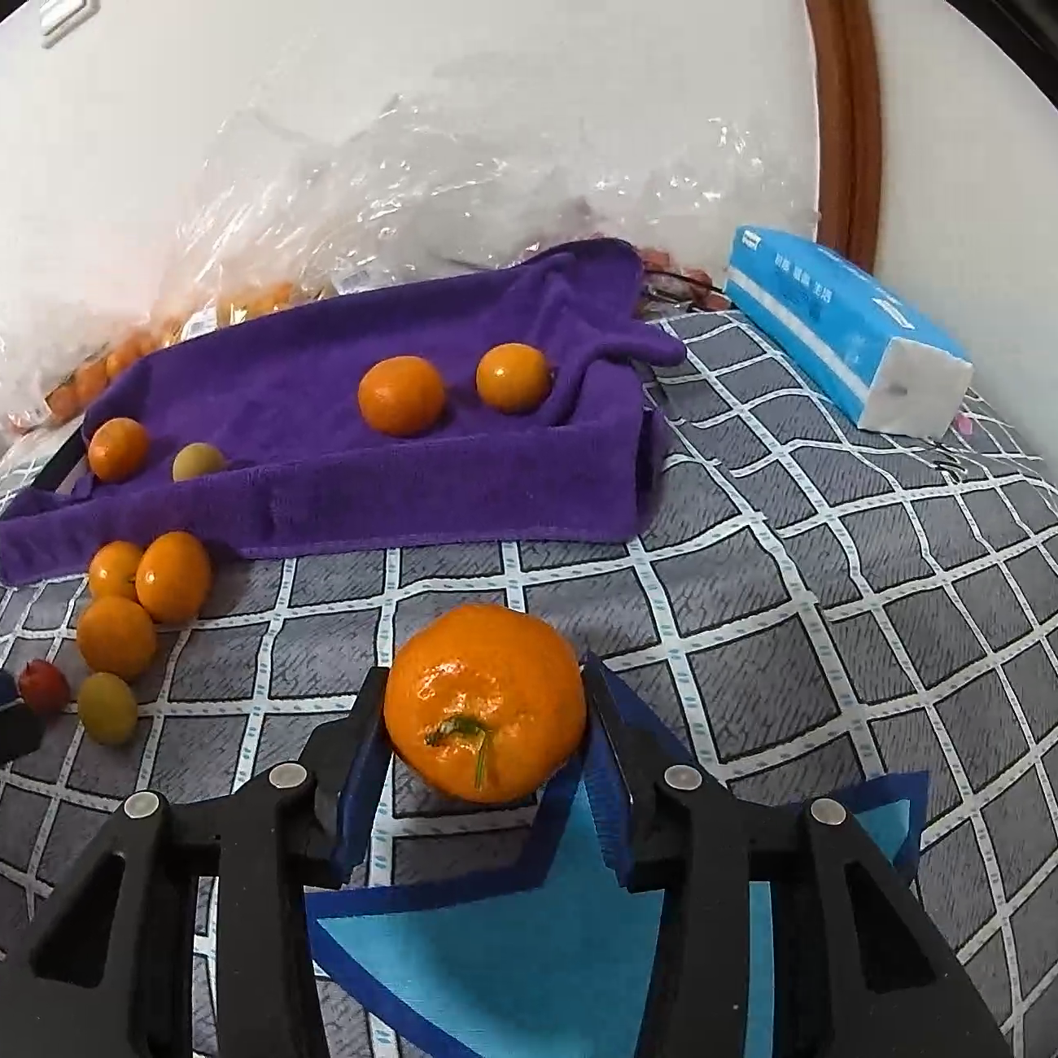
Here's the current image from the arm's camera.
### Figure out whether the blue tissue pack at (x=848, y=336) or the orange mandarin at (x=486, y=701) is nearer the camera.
the orange mandarin

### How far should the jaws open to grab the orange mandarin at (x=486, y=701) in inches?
1.5 inches

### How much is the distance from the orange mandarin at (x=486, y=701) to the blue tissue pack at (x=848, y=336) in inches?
9.2 inches

